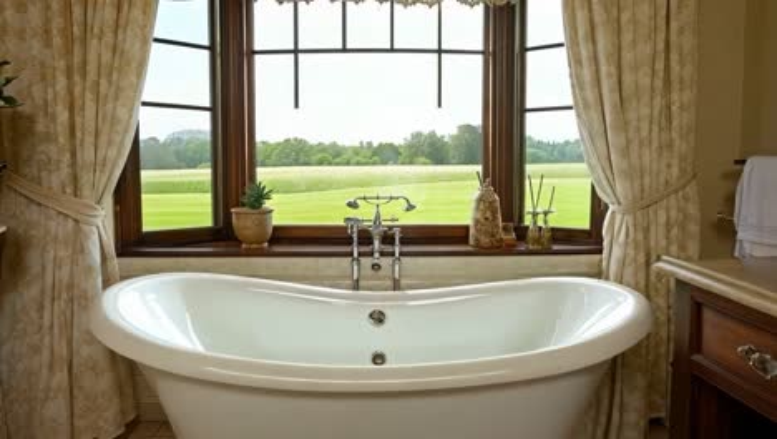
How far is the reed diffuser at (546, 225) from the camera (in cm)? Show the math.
Opposite edges: (552, 187), (547, 248)
Physical size ≈ 26.7 cm
Size in pixels = √((552 - 547)² + (248 - 187)²) = 61 px
Focal length ≈ 600 px
Distance from the camera = focal length × physical size / size in pixels = 600 × 26.7 / 61 = 262.6 cm
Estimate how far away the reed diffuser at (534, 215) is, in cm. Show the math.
Opposite edges: (531, 176), (529, 248)
Physical size ≈ 31.0 cm
Size in pixels = √((531 - 529)² + (248 - 176)²) = 72 px
Distance from the camera = focal length × physical size / size in pixels = 600 × 31.0 / 72 = 258.3 cm
